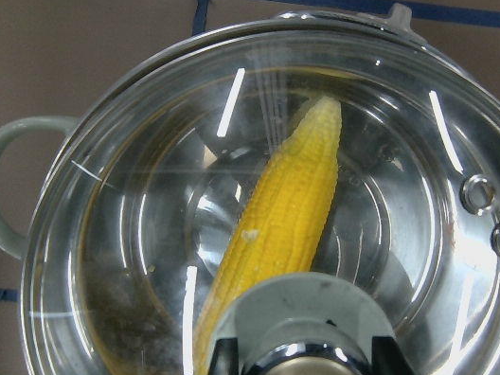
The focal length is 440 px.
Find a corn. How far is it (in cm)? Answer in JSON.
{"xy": [275, 240], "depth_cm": 23.6}
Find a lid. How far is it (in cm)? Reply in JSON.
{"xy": [450, 222], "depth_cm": 24.9}
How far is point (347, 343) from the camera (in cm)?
13.9
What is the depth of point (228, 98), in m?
0.216
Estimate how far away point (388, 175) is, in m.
0.267
